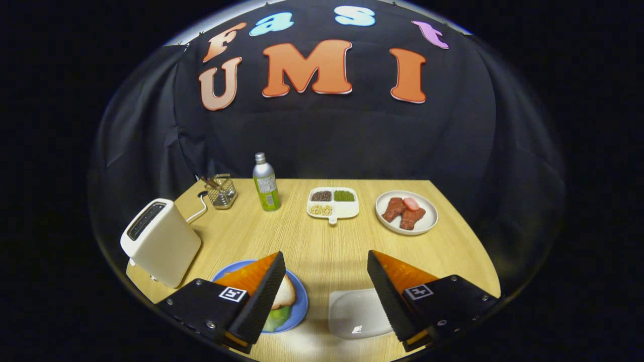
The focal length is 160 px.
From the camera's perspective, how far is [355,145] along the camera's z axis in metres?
0.660

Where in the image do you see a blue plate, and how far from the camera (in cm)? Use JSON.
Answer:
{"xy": [300, 301], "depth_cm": 23.3}

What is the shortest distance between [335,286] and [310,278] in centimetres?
5.7

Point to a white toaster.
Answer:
(159,241)

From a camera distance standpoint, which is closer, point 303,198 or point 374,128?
point 303,198

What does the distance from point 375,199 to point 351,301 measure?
0.396 meters

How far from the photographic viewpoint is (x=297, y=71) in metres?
0.481

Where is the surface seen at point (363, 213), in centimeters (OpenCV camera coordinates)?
(11.3, 9.1, 48.7)

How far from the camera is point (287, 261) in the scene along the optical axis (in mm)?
335

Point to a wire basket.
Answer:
(222, 190)

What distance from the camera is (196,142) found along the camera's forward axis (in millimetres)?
756

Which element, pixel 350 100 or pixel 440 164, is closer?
pixel 350 100

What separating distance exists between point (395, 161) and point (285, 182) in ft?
1.600

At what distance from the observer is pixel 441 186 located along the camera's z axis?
2.349 ft

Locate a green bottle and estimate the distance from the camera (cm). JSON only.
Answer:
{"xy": [264, 184], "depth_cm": 44.2}

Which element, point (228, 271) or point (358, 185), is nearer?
point (228, 271)

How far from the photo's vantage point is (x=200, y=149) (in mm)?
788

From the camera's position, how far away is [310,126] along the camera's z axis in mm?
633

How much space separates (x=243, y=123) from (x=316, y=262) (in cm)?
72.8

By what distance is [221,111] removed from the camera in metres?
0.625

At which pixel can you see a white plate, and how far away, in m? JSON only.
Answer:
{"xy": [427, 216], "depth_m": 0.447}

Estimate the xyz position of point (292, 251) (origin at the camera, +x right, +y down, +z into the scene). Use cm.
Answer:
(-8.1, 17.5, 36.5)

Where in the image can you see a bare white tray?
[354, 311]
